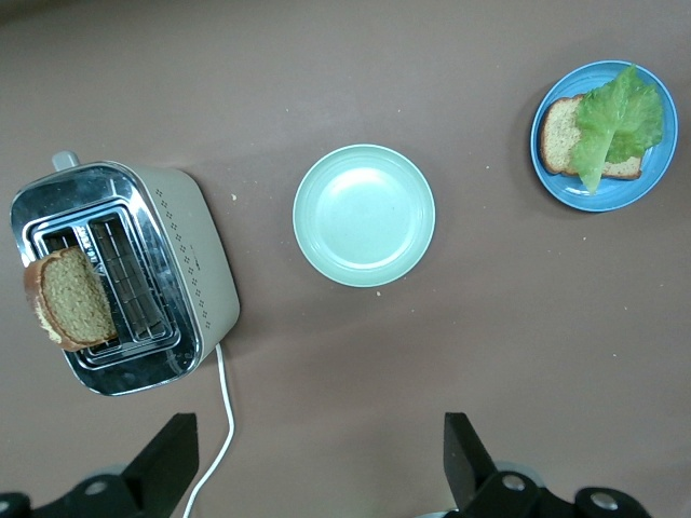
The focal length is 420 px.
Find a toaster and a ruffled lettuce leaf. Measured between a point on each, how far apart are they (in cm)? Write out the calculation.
Toaster: at (140, 221), depth ≈ 42.9 cm
Ruffled lettuce leaf: at (620, 113), depth ≈ 53.4 cm
Difference in the image plane ≈ 58.3 cm
Depth difference = 53.4 - 42.9 = 10.5 cm
Total distance = √(difference in the image plane² + depth difference²) = √(58.3² + 10.5²) = 59.2 cm
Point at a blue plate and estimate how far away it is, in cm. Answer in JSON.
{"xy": [615, 193], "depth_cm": 58.6}
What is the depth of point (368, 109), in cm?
58.2
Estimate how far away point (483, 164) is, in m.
0.594
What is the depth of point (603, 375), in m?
0.645
